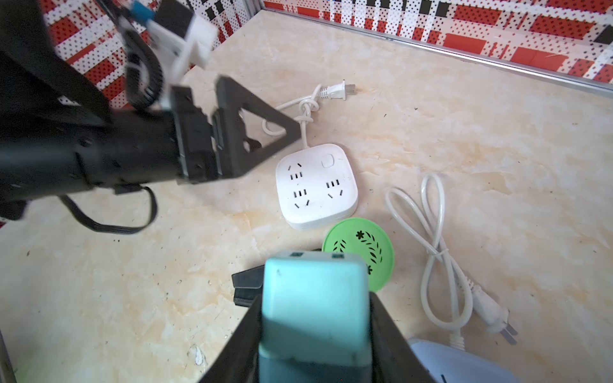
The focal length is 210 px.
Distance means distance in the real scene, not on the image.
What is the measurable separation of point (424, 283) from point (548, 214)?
0.530ft

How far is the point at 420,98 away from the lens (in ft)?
1.126

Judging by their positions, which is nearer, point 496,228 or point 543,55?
point 496,228

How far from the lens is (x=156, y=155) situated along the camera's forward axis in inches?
6.30

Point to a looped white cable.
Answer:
[438,252]

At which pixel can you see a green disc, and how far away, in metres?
(358, 246), 0.208 metres

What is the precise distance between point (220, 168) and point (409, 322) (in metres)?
0.224

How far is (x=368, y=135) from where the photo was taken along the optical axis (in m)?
0.326

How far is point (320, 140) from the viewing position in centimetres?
33.6

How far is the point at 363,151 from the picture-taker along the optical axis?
31.5 cm

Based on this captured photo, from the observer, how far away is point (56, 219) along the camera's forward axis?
13.71 inches

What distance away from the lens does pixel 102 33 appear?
1.303 feet

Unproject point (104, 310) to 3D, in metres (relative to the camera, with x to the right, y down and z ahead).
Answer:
(-0.260, 0.146, 0.269)

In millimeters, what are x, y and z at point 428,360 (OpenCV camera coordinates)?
(98, 136, 178)

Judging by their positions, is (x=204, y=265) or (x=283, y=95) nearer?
(x=204, y=265)

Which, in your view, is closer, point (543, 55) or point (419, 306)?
point (419, 306)

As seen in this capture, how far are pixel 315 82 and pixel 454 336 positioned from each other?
1.288ft

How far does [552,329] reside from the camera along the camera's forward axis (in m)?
0.197

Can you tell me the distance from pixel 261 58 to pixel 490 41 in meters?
0.433
